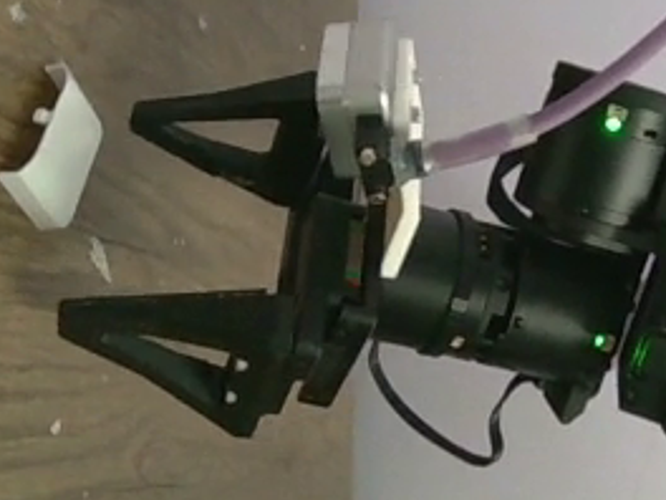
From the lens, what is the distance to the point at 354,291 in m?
0.344

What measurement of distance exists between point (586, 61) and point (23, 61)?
1.912 feet

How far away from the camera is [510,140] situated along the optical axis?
344 millimetres

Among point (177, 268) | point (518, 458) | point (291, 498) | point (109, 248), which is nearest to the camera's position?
point (109, 248)

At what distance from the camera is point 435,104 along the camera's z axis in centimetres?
86.7

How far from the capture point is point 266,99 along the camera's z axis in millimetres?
394

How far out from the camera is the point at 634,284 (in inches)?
15.25

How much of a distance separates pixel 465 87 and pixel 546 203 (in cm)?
50.6

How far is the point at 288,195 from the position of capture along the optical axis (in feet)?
1.399

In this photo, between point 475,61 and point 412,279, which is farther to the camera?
point 475,61

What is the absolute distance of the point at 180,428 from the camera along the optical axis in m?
0.487

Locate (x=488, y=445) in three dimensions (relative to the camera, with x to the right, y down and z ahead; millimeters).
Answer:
(127, 159, 801)

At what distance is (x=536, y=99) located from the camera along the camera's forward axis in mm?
844

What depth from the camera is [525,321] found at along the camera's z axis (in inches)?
14.89

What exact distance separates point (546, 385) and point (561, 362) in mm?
22

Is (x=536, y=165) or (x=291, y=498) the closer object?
(x=536, y=165)

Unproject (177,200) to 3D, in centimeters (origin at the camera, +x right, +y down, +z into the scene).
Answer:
(-7.4, -2.4, 49.0)

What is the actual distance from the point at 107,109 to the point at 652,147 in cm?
22.4

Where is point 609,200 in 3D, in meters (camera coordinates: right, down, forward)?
(0.104, -0.019, 0.363)

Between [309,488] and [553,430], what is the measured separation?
0.225 meters

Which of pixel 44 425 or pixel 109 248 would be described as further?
pixel 109 248

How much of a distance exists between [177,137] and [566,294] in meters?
0.170

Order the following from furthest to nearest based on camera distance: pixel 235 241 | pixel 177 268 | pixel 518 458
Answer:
pixel 518 458 → pixel 235 241 → pixel 177 268
